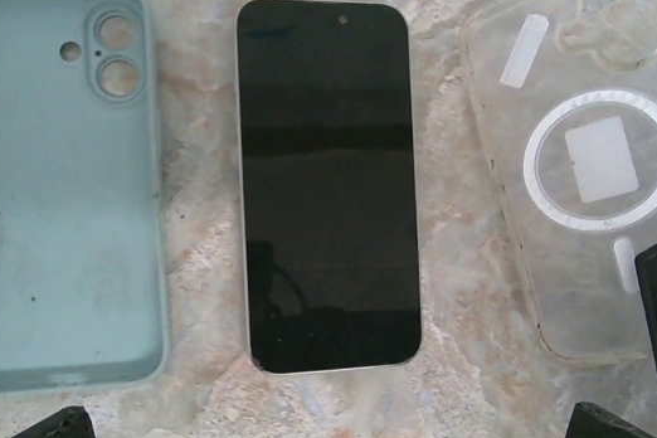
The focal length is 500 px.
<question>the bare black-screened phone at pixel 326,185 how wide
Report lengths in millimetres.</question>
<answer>69</answer>
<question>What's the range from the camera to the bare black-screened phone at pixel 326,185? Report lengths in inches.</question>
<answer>7.6</answer>
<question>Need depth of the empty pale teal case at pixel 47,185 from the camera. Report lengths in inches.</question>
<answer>7.2</answer>
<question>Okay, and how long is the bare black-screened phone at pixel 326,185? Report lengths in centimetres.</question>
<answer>14.5</answer>
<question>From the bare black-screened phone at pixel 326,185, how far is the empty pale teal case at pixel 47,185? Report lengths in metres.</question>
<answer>0.105</answer>
